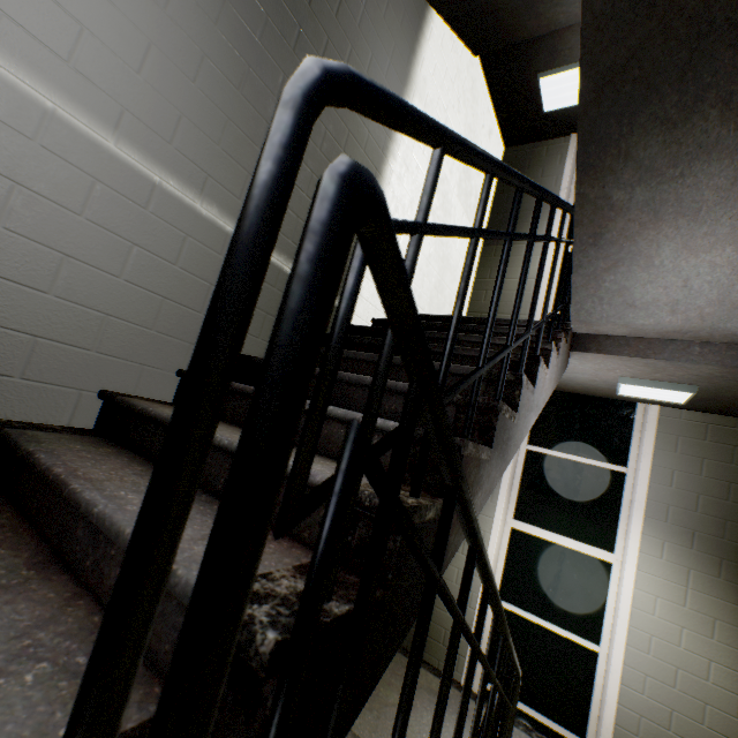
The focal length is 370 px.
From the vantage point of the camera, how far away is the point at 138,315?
1689 mm

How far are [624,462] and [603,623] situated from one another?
159 centimetres

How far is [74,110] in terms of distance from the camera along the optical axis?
1407 millimetres

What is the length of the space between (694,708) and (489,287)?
453 cm

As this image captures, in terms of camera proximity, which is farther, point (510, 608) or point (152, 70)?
point (510, 608)

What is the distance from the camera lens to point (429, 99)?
3.54m

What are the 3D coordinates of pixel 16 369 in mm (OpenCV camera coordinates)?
(-1309, 2, 1371)

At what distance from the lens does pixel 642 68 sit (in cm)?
159

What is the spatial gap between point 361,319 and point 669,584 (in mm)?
3686

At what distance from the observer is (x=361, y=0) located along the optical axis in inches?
103

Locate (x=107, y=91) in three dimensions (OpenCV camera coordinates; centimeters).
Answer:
(-105, -112, 148)

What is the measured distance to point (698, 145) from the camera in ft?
5.51

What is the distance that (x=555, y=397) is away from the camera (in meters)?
4.43

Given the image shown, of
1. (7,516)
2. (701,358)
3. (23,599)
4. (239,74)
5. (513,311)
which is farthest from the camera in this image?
(701,358)

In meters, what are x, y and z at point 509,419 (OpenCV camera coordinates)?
(0.56, 0.20, 1.47)

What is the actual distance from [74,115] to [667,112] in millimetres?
2479

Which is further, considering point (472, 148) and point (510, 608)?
point (510, 608)

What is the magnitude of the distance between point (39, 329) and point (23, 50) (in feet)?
3.15

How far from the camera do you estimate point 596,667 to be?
360cm

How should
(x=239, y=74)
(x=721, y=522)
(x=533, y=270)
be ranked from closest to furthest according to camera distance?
(x=239, y=74) → (x=721, y=522) → (x=533, y=270)

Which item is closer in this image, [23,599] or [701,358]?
[23,599]

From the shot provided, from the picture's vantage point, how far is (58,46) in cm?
135

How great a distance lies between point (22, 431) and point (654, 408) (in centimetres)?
477
